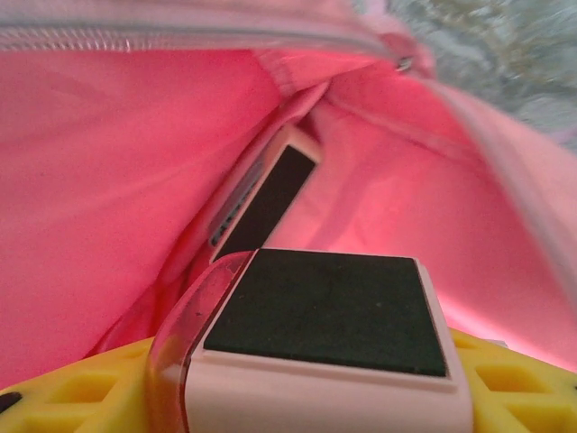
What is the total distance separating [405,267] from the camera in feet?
0.265

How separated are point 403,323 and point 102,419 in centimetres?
5.3

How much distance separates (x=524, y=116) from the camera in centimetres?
26.7

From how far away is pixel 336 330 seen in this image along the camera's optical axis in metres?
0.064

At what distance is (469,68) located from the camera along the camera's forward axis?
30.0 cm

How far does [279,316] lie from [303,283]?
12 mm

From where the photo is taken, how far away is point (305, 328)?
0.205 feet

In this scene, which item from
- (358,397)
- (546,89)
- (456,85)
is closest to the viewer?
(358,397)

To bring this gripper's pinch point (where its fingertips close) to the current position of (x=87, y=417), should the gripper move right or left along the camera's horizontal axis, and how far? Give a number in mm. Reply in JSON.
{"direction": "left", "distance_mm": 34}

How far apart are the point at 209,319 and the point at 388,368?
0.108 ft

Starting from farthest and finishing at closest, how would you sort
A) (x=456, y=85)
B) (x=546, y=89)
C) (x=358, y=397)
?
(x=456, y=85), (x=546, y=89), (x=358, y=397)

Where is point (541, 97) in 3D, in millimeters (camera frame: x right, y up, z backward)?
(190, 90, -263)

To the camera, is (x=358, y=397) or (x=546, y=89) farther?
(x=546, y=89)

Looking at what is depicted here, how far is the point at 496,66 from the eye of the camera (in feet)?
0.942

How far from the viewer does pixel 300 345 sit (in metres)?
0.059

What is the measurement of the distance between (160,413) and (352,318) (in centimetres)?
3.8

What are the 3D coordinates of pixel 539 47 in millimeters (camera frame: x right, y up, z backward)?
(194, 132, -271)

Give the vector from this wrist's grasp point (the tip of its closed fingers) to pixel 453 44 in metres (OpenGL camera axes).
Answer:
(0.146, 0.190, -0.220)

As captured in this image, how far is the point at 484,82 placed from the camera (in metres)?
0.289

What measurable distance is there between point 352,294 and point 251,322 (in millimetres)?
22

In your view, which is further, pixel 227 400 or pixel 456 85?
pixel 456 85

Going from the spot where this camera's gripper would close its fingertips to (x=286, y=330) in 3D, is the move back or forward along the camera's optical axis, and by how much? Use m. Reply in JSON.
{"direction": "back", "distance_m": 0.031}

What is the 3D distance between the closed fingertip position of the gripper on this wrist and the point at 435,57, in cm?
32.0

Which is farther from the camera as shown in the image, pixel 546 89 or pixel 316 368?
pixel 546 89

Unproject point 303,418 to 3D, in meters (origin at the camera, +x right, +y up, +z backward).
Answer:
(0.002, -0.030, -0.053)

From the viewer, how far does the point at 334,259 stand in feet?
0.278

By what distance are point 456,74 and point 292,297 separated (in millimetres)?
309
